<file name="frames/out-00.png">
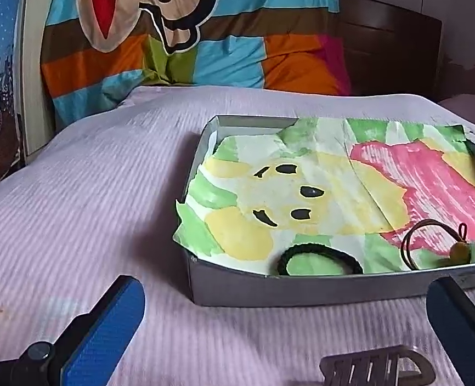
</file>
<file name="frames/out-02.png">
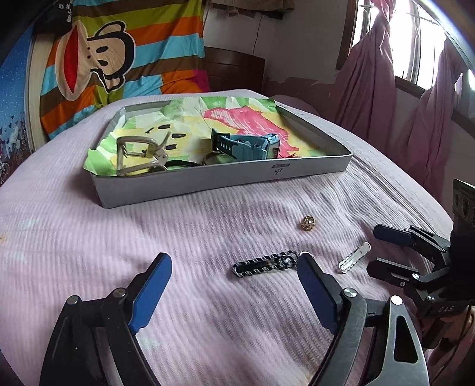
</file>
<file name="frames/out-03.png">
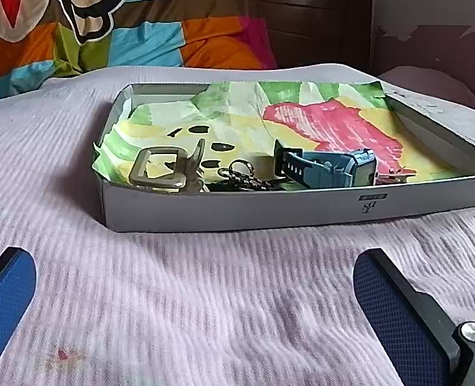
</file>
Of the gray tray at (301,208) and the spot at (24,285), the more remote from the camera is the gray tray at (301,208).
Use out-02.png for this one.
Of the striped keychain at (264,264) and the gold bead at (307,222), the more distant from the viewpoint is the gold bead.
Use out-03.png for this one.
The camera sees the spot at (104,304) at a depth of 17.1 cm.
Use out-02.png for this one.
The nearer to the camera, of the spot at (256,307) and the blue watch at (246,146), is the spot at (256,307).
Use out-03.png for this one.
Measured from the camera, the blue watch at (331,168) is 26.2 cm away.
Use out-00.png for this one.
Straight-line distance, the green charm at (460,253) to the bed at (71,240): 27.2 cm.
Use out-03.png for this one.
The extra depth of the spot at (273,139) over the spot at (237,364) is 22.2 cm.
